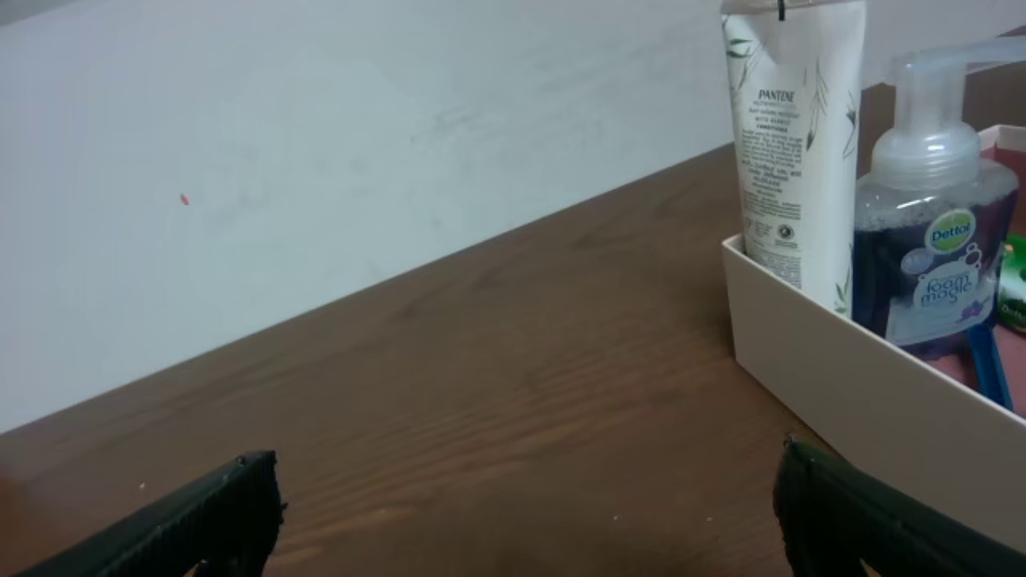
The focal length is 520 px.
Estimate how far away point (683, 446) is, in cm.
30.3
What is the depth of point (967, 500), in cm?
19.2
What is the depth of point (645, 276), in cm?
46.3
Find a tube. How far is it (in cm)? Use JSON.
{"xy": [792, 39], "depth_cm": 21.5}
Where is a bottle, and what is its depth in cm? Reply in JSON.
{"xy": [935, 194], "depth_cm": 24.6}
